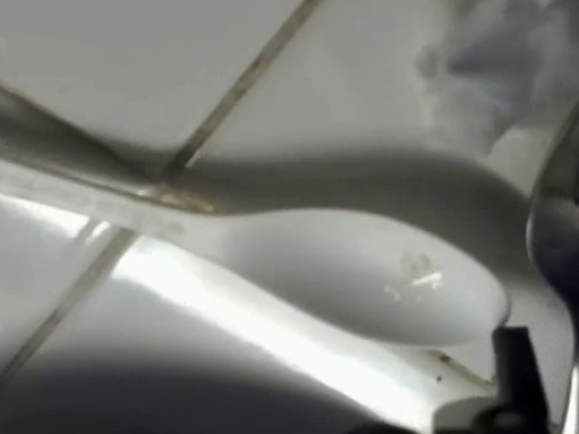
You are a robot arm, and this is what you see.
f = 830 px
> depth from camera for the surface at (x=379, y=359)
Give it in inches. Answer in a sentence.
The range from the camera to the surface at (x=379, y=359) is 7.2 in.
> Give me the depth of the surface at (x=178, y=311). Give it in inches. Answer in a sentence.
The range from the camera to the surface at (x=178, y=311) is 7.1 in.
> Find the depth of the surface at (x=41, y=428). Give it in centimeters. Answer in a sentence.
The surface at (x=41, y=428) appears at a camera distance of 20.7 cm.
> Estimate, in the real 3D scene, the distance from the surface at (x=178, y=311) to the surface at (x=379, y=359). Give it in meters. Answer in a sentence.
The surface at (x=379, y=359) lies at a distance from the surface at (x=178, y=311) of about 0.044 m.
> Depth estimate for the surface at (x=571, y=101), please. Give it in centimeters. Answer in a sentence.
The camera sees the surface at (x=571, y=101) at a depth of 13.4 cm.
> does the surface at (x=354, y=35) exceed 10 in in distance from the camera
no
